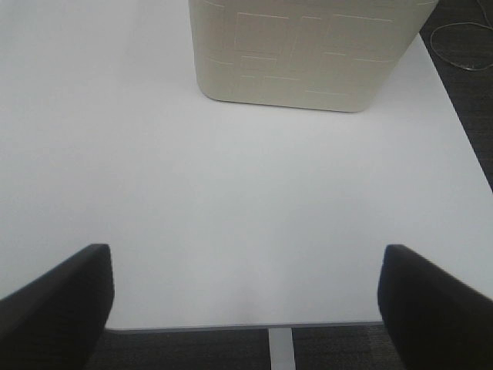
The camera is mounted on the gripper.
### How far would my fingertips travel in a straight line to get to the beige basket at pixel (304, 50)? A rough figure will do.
That's about 29 centimeters.

